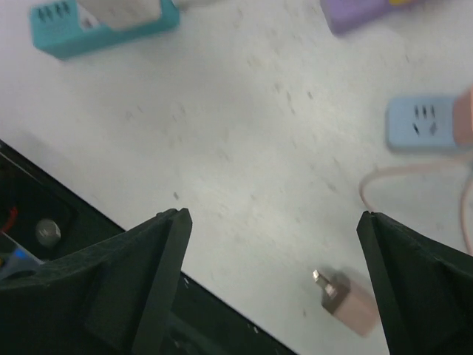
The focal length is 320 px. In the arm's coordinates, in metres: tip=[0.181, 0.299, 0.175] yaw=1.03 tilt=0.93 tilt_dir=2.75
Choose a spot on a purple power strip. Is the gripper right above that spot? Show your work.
Purple power strip: at (346, 18)
Spot straight below the gripper: (311, 203)
Error right in the image ≈ 0.036 m
Error up in the image ≈ 0.164 m
Image right, in the arm's axes = (cos(yaw), sin(yaw)) = (cos(1.03), sin(1.03)) = (0.515, 0.857)
Image up, in the arm's axes = (-sin(yaw), cos(yaw)) = (-0.857, 0.515)
Move = error right × image right + error up × image up = 0.036 × (0.515, 0.857) + 0.164 × (-0.857, 0.515) = (-0.122, 0.115) m
Target = tip + move = (0.181, 0.299) + (-0.122, 0.115) = (0.059, 0.414) m
Distance to move = √((-0.122)² + 0.115²) = 0.168 m
Lined up (within 0.02 m)? 0.168 ≥ 0.02, so no
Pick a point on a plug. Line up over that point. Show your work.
Plug: at (348, 302)
Spot straight below the gripper: (311, 203)
Error right in the image ≈ 0.035 m
Error up in the image ≈ -0.079 m
Image right, in the arm's axes = (cos(yaw), sin(yaw)) = (cos(1.03), sin(1.03)) = (0.515, 0.857)
Image up, in the arm's axes = (-sin(yaw), cos(yaw)) = (-0.857, 0.515)
Move = error right × image right + error up × image up = 0.035 × (0.515, 0.857) + (-0.079) × (-0.857, 0.515) = (0.086, -0.011) m
Target = tip + move = (0.181, 0.299) + (0.086, -0.011) = (0.267, 0.288) m
Distance to move = √(0.086² + (-0.011)²) = 0.087 m
Lined up to begin with (within 0.02 m)? 0.087 ≥ 0.02, so no
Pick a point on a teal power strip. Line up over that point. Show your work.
Teal power strip: at (69, 33)
Spot straight below the gripper: (311, 203)
Error right in the image ≈ -0.251 m
Error up in the image ≈ 0.178 m
Image right, in the arm's axes = (cos(yaw), sin(yaw)) = (cos(1.03), sin(1.03)) = (0.515, 0.857)
Image up, in the arm's axes = (-sin(yaw), cos(yaw)) = (-0.857, 0.515)
Move = error right × image right + error up × image up = -0.251 × (0.515, 0.857) + 0.178 × (-0.857, 0.515) = (-0.282, -0.123) m
Target = tip + move = (0.181, 0.299) + (-0.282, -0.123) = (-0.101, 0.176) m
Distance to move = √((-0.282)² + (-0.123)²) = 0.308 m
Lined up to begin with (within 0.02 m)? 0.308 ≥ 0.02, so no
